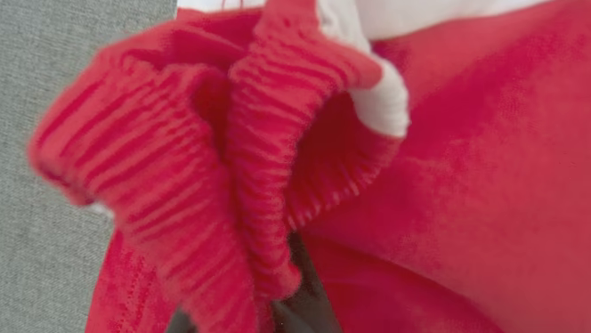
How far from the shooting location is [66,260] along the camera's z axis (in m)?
0.158

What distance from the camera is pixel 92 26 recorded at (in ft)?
0.493

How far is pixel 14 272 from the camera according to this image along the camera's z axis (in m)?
0.160

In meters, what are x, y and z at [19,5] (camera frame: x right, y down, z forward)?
(-0.101, -0.059, 0.152)

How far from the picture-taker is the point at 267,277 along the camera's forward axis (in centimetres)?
7.5

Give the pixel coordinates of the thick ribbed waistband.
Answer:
(185, 218)

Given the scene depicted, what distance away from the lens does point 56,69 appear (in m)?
0.152

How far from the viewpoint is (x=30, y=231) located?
0.158 m

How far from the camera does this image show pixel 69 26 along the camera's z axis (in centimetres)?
15.1

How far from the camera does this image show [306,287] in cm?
8.0
